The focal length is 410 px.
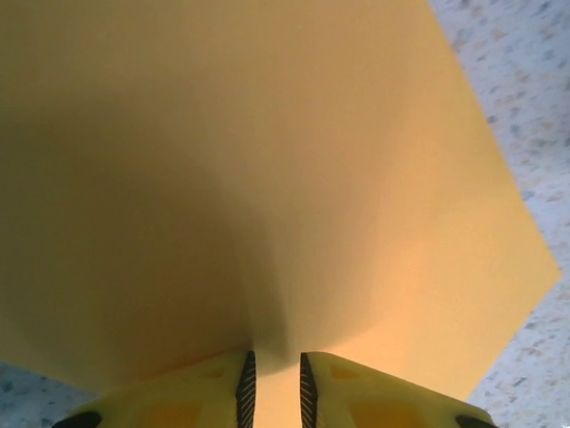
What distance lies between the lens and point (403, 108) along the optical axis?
8.7 cm

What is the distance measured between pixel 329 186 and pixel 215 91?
0.03 m

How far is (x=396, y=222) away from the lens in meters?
0.10

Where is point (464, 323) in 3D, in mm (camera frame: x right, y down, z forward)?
(56, 34, 126)

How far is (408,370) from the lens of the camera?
0.400 ft

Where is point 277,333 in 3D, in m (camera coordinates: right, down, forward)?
(-0.002, 0.028, 0.095)

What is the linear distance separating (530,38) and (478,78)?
1.6 centimetres

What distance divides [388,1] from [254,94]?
31 mm

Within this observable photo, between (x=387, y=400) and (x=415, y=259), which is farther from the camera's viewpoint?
(x=415, y=259)

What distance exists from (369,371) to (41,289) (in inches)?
2.44

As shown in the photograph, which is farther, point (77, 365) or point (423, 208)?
point (423, 208)

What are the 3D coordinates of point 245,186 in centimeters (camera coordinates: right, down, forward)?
(-0.8, -0.5, 7.8)

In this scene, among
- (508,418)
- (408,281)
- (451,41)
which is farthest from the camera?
(508,418)

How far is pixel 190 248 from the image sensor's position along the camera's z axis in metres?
0.08

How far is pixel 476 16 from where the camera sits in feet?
0.28

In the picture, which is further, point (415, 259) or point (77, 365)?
point (415, 259)

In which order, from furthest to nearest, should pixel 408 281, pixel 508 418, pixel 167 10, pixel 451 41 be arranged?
pixel 508 418, pixel 408 281, pixel 451 41, pixel 167 10

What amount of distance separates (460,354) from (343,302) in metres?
0.06

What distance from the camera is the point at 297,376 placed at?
0.10m

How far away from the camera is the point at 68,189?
2.56 inches

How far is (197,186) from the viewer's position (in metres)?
0.07

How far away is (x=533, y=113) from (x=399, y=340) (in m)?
0.07

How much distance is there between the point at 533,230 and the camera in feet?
0.40
